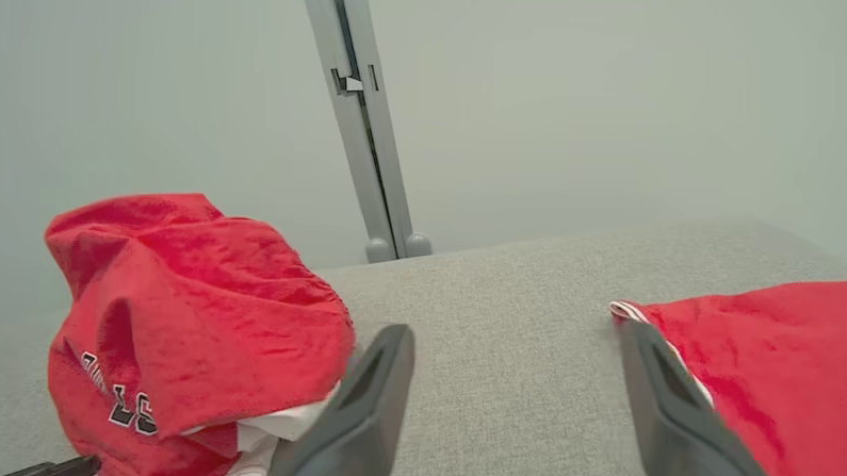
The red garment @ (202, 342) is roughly 17 cm across.
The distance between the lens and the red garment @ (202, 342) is 27 cm.
